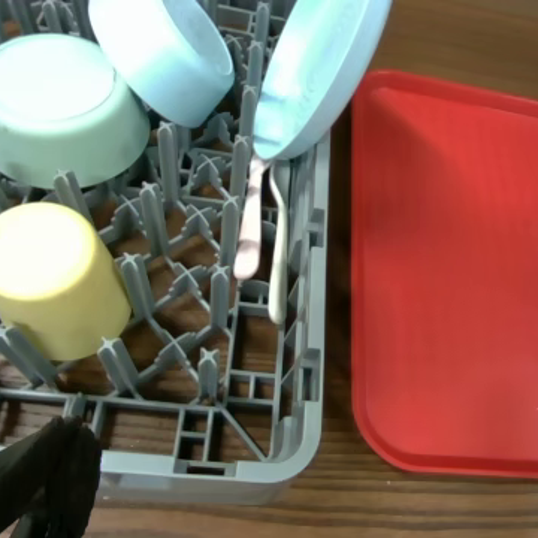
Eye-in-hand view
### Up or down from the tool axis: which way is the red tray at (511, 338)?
Down.

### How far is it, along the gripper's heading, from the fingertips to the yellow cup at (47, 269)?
~14.5 centimeters.

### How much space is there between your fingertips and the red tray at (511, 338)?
~36.0 centimeters.

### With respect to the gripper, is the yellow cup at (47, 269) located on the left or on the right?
Left.

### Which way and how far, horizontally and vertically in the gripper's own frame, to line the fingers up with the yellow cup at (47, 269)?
Left 14.1 centimeters, then down 3.3 centimeters.

